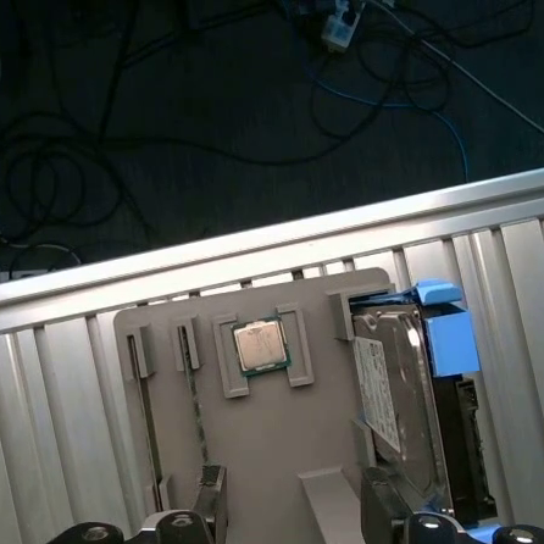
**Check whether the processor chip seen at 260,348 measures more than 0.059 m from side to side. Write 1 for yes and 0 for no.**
0

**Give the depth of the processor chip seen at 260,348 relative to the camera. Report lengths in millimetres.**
The depth is 345 mm.

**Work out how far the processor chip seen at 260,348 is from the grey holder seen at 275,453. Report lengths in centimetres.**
Looks like 7.9 cm.

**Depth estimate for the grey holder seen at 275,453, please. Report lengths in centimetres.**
35.4 cm, roughly.

